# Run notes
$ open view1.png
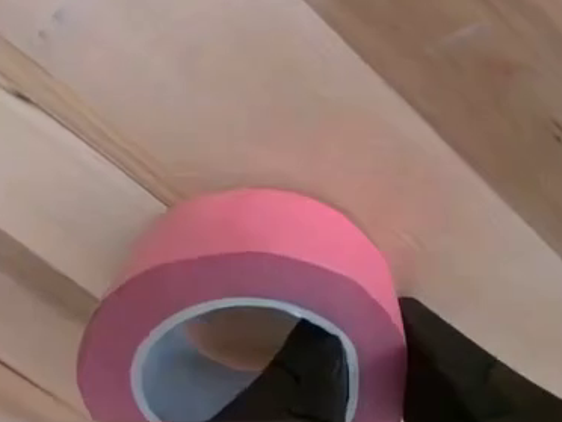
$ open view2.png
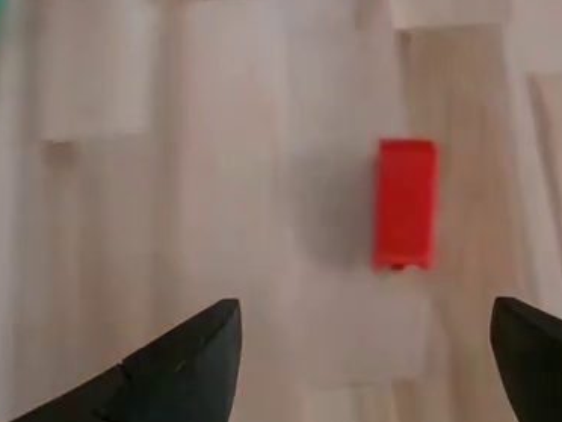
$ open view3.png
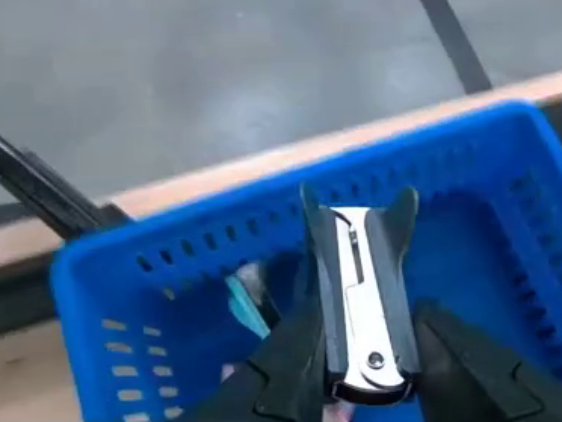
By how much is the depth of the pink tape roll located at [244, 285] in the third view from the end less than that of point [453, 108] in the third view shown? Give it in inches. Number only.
5.3
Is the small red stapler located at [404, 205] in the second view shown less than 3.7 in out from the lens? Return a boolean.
False
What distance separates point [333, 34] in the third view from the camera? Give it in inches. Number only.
52.2
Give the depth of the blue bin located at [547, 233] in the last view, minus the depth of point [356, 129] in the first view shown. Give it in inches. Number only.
2.3
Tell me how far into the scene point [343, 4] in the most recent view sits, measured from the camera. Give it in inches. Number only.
53.6
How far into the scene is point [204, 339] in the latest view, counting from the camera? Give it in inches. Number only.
6.9
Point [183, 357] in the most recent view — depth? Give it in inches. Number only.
6.9
